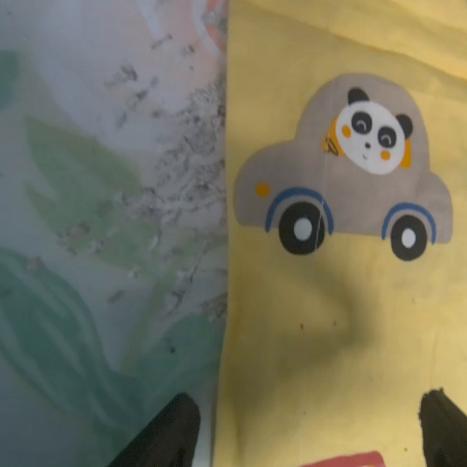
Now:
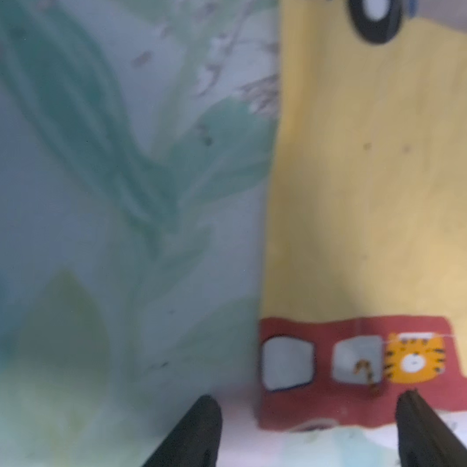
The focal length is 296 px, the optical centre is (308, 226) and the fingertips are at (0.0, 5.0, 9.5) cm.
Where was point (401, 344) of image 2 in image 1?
out of view
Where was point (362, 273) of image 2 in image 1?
[303, 427]
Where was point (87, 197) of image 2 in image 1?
[60, 415]
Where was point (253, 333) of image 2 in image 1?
out of view
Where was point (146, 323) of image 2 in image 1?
out of view
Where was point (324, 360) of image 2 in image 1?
out of view
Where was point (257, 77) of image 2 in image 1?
[215, 295]
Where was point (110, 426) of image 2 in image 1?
out of view
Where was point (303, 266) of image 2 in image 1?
[252, 432]
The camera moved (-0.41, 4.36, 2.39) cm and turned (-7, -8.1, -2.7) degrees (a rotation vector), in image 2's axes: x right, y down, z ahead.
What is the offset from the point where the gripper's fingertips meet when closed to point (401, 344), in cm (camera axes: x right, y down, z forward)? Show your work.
Match in image 1: out of view, so can't triangulate
Estimated depth ~ 9.9 cm
Right of the camera ~ 3.1 cm
Down from the camera ~ 3.7 cm
From the fingertips = (right, down, depth) - fingertips = (3.1, 3.7, 9.9) - (0.0, 5.0, 9.5) = (3.1, -1.3, 0.4) cm
Is that point where the fingertips would close? maybe
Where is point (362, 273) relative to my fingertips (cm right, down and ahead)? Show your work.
Match in image 1: (303, 427)
Lens distortion: small, but non-square pixels can throw off triangulation
Estimated depth ~ 9.2 cm
Right of the camera = (x - centre x) * depth / focal length = (362 - 308) * 9.2 / 296 = 1.7 cm
Down from the camera = (y - centre y) * depth / focal length = (273 - 226) * 9.2 / 296 = 1.5 cm
From the fingertips = (right, down, depth) - fingertips = (1.7, 1.5, 9.2) - (0.0, 5.0, 9.5) = (1.7, -3.5, -0.3) cm
Is that point where the fingertips would close? no
